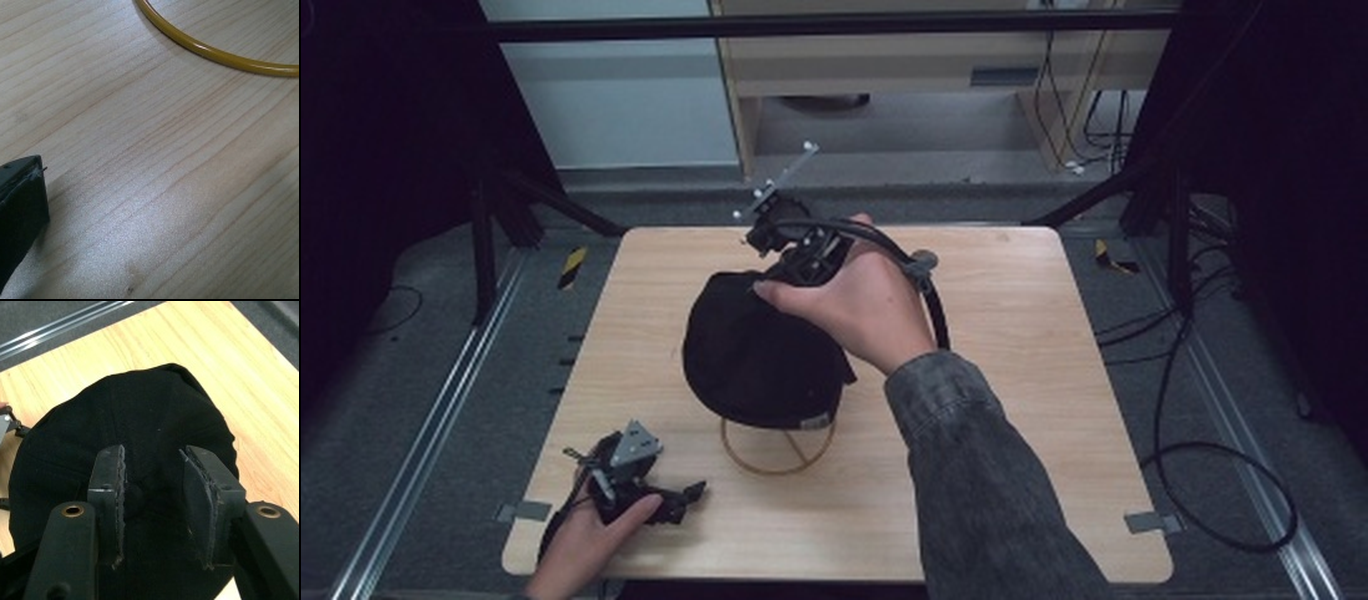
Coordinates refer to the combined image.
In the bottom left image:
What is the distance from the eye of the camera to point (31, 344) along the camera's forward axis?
1.185 m

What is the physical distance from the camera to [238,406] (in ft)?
1.482

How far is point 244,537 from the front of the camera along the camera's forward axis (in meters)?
0.069

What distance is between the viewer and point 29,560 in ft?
0.211

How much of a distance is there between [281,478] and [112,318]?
115.9 centimetres

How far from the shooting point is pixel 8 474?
370 mm

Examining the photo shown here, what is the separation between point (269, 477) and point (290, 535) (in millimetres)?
376

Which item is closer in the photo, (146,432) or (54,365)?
(146,432)

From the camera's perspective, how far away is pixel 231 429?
43.4cm

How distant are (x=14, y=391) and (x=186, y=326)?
329mm

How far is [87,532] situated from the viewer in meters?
0.063

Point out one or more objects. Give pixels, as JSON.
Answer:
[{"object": "cap", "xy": [153, 407]}]

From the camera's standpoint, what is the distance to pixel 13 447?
15.17 inches

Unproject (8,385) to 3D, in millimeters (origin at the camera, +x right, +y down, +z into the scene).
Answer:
(-234, -108, 430)

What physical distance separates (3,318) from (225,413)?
1278mm

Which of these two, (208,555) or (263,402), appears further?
(263,402)

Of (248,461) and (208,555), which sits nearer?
(208,555)

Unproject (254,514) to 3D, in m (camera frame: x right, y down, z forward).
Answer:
(0.027, 0.016, 0.071)
